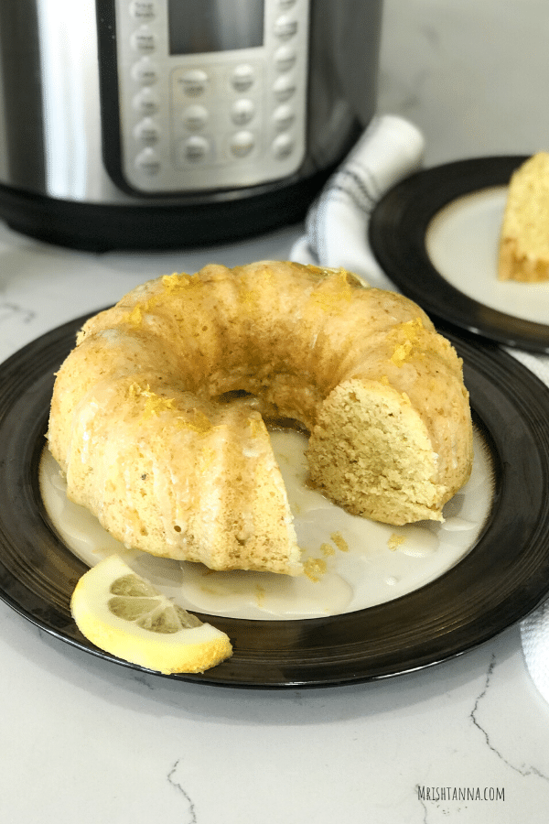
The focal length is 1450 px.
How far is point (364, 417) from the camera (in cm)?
61.2
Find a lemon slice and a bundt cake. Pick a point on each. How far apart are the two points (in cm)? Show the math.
Lemon slice: pixel (142, 623), depth ≈ 54.1 cm
Bundt cake: pixel (216, 440), depth ≈ 57.4 cm
Difference in the image plane ≈ 7.2 cm
Depth difference = 57.4 − 54.1 = 3.3 cm
Straight-line distance = √(difference in the image plane² + depth difference²) = √(7.2² + 3.3²) = 7.9 cm
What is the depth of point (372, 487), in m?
0.624
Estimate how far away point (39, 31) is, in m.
0.678
